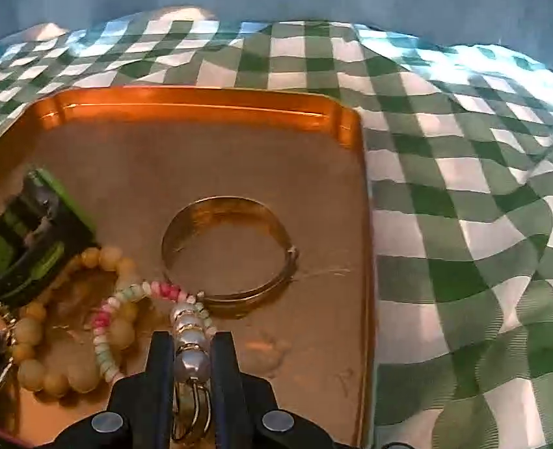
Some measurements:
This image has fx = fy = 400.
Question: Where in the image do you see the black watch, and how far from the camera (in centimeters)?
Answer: (28, 242), 14 centimeters

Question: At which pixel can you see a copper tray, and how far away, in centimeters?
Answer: (350, 216), 21 centimeters

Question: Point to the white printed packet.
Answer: There isn't a white printed packet in this view.

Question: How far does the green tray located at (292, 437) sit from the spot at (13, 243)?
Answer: I don't see the green tray anywhere in the frame.

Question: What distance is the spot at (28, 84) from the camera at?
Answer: The depth is 35 centimeters.

